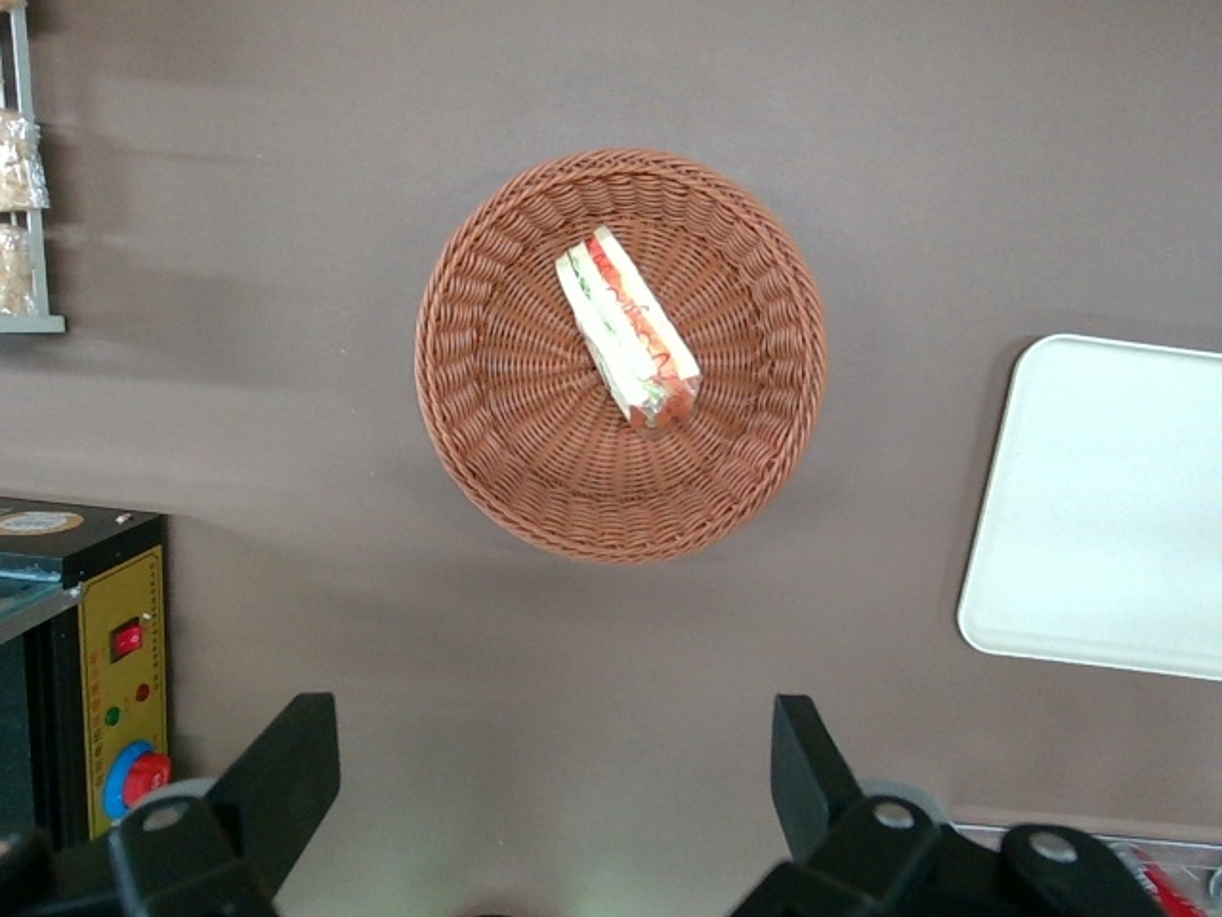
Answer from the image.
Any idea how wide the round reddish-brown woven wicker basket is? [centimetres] roughly 29.0 centimeters
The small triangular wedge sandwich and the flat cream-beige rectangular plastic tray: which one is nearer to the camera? the small triangular wedge sandwich
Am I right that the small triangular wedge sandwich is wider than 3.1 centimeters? yes
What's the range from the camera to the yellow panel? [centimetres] roughly 52.6 centimeters
